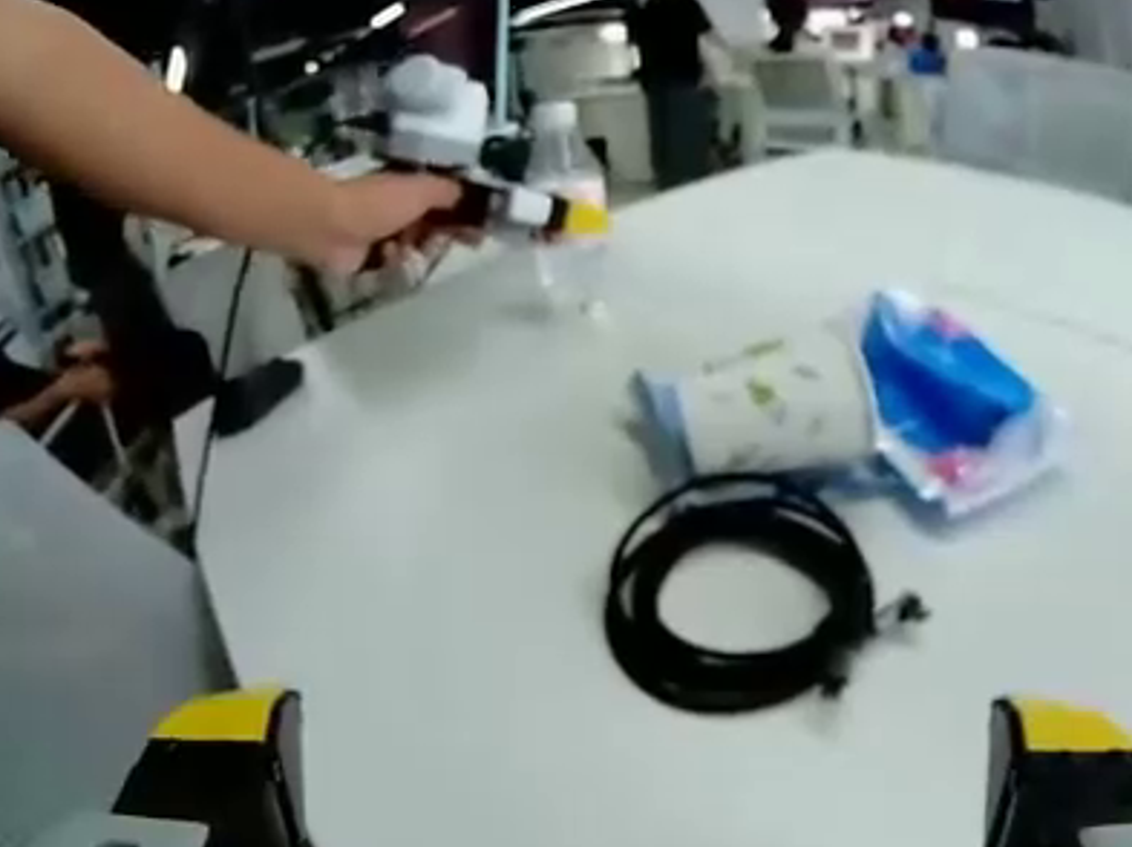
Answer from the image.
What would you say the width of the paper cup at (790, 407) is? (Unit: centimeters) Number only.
8.2
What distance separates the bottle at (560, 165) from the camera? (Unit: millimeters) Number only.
439
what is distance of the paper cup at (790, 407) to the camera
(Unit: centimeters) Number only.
25.3
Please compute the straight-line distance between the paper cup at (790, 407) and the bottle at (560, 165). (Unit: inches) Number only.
11.7
